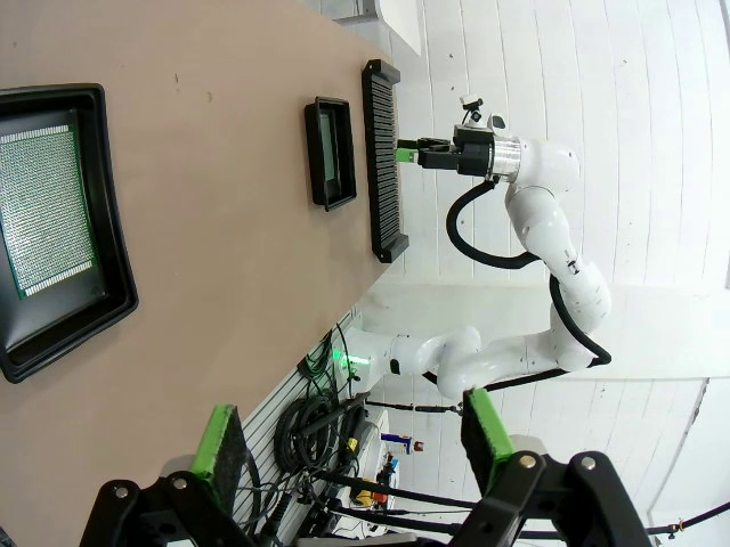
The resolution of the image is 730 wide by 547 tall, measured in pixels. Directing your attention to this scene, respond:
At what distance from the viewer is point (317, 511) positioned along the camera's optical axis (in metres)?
0.976

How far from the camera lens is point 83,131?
0.258 metres

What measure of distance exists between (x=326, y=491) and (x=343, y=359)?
380 millimetres

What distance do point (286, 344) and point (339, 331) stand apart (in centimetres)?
47.9

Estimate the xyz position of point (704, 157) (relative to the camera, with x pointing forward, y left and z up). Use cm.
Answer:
(146.9, -167.6, 59.8)

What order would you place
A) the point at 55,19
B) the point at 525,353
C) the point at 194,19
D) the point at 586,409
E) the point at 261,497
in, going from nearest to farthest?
1. the point at 55,19
2. the point at 194,19
3. the point at 261,497
4. the point at 525,353
5. the point at 586,409

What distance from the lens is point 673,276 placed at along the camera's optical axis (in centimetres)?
168.0

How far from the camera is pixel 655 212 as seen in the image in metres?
1.655

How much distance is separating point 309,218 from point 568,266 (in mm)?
460

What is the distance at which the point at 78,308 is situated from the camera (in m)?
0.275

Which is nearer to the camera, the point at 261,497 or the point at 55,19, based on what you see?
the point at 55,19

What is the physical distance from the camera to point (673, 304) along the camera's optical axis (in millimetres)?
1675

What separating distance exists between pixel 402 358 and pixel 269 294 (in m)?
0.661

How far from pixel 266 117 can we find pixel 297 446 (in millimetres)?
699

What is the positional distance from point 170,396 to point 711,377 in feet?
8.376

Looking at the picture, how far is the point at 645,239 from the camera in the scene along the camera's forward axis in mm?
1707

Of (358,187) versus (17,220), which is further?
(358,187)

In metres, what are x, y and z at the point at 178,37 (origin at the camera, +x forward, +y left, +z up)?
(0.350, 0.195, 0.254)

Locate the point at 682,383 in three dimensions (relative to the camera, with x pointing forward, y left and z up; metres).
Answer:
(1.779, -1.795, -0.589)

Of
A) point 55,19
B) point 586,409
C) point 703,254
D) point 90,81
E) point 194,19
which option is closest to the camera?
point 55,19

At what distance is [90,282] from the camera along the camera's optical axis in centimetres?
28.8

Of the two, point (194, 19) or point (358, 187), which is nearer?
point (194, 19)

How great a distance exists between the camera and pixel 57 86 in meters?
0.211
